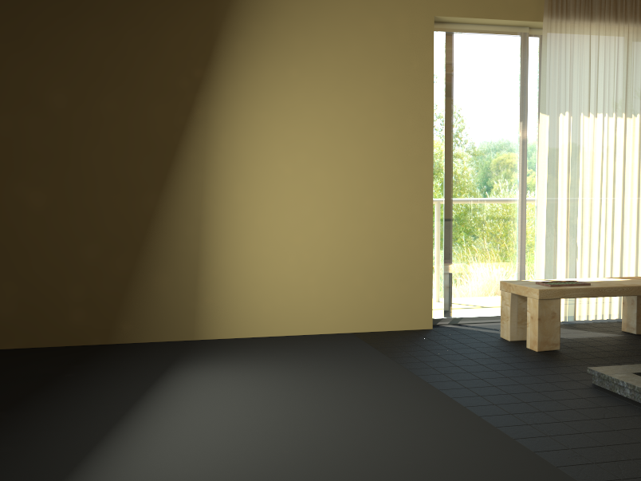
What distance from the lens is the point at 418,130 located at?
523 centimetres

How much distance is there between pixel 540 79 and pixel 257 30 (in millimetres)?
2169

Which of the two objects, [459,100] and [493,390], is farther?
[459,100]

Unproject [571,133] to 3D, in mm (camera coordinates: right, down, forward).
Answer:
(1926, -820, 5460)

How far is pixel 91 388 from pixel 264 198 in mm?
1899

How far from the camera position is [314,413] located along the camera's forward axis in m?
3.18

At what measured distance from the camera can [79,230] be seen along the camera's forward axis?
4719mm

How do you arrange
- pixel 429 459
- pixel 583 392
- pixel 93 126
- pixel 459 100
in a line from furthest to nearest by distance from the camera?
pixel 459 100 > pixel 93 126 > pixel 583 392 > pixel 429 459

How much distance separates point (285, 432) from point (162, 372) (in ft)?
4.31

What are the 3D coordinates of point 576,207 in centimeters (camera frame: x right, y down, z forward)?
(199, -25, 551)

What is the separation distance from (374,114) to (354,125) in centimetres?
17

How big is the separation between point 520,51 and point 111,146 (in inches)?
126

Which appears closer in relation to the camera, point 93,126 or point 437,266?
point 93,126

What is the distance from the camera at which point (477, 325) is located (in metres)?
5.50

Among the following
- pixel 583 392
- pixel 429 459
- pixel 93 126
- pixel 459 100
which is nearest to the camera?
pixel 429 459

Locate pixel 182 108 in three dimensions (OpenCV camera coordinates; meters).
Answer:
(-0.94, -0.90, 4.83)

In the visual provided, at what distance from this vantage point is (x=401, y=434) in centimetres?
289

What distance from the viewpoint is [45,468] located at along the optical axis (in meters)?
2.52

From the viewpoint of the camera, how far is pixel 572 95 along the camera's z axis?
5.46 m

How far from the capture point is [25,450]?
2715 mm

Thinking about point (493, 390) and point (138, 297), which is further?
point (138, 297)

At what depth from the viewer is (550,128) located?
5.44 meters

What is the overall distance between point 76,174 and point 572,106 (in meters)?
3.67
